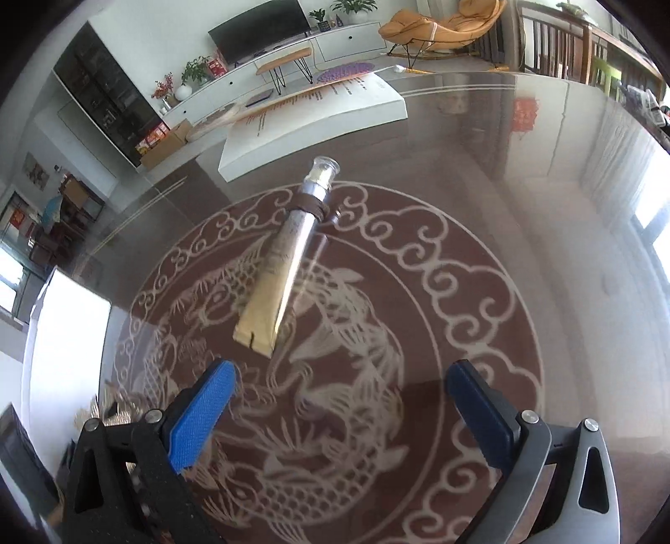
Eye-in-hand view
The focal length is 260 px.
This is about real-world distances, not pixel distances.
The straight-line distance between point (x=327, y=361) and point (x=329, y=90) is 29.9 cm.
Along the camera's viewing axis, point (x=329, y=90) is 24.4 cm out.
Taking depth into account, point (x=344, y=335) and point (x=173, y=476) are 11.1 cm apart.
